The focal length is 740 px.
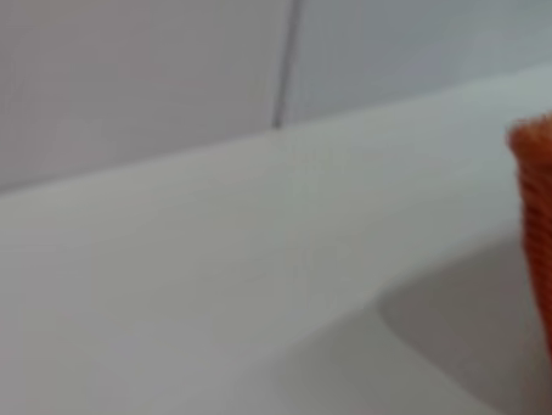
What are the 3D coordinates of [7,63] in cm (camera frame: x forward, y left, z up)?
(43.7, 15.8, 8.5)

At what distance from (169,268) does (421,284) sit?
15.1 cm

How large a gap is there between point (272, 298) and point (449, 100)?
38.8 centimetres

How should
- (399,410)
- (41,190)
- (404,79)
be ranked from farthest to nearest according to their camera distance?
1. (404,79)
2. (41,190)
3. (399,410)

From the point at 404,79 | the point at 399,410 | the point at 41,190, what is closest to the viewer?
the point at 399,410

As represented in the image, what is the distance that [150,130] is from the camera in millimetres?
526

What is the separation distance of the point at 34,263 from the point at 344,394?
18.9cm

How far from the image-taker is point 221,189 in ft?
1.702

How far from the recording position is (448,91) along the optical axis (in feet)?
2.424

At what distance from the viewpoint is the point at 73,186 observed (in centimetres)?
49.6

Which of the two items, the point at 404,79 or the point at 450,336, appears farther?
the point at 404,79

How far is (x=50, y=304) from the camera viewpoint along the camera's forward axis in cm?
38.9

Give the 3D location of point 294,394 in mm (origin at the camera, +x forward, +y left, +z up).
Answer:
(354, -9, -89)

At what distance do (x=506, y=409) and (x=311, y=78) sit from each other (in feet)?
1.065

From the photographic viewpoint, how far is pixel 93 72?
0.476 m

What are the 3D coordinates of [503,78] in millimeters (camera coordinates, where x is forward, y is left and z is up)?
(793, -242, 137)

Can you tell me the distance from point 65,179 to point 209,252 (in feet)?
0.407

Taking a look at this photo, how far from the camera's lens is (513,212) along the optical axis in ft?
1.775

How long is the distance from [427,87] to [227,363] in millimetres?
424

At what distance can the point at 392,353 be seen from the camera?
389mm

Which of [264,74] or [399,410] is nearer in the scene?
[399,410]

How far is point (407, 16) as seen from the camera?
0.643 meters

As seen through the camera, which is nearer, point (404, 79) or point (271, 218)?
point (271, 218)
